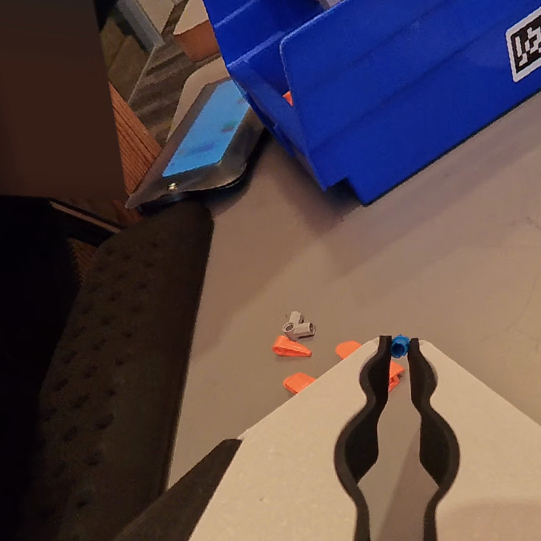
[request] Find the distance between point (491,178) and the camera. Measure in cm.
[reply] 29.1
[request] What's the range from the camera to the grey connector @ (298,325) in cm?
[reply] 27.9
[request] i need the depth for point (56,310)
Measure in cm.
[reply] 40.1
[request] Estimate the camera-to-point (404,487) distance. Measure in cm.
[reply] 18.4
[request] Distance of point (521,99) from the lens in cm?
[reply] 32.1
